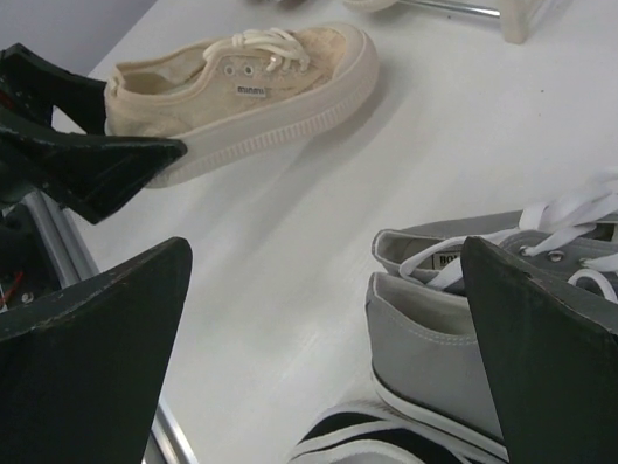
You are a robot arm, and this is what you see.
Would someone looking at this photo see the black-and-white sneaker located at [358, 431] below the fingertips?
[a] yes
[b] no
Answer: a
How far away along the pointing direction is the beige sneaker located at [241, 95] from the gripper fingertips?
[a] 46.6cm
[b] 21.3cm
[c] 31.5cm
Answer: b
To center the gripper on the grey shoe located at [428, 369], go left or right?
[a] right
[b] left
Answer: a
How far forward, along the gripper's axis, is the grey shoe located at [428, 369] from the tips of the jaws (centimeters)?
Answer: 0.7cm
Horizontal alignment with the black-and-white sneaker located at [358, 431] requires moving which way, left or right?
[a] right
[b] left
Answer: a
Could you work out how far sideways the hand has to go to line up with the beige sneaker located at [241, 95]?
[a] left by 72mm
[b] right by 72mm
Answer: a
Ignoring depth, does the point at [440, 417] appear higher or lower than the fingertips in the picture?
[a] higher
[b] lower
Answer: b
